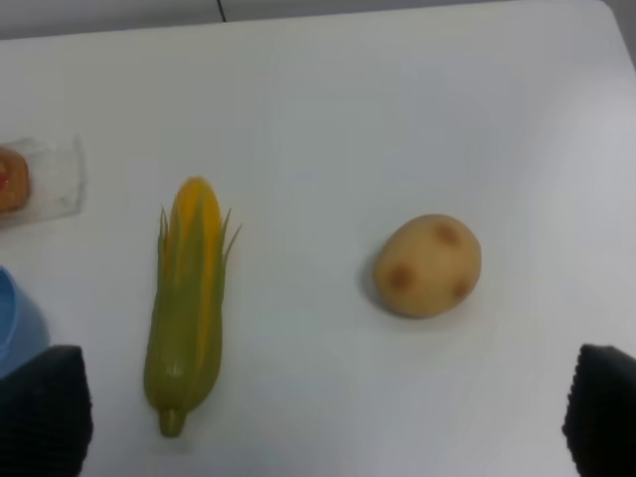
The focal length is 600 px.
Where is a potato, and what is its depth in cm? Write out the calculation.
Pixel: (426, 264)
Endpoints: (387, 308), (468, 227)
Span in the image = sqrt((468 - 387)^2 + (308 - 227)^2) = 115 px
Actual span: about 7.7 cm
Depth = focal length * actual span / span in the image = 600 * 7.7 / 115 = 40.2 cm
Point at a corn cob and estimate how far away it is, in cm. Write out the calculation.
Pixel: (186, 298)
Endpoints: (154, 303), (222, 311)
Span in the image = sqrt((222 - 154)^2 + (311 - 303)^2) = 68 px
Actual span: about 4.6 cm
Depth = focal length * actual span / span in the image = 600 * 4.6 / 68 = 40.6 cm
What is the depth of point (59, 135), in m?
0.56
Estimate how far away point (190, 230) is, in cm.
43.6
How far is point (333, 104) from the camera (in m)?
0.55
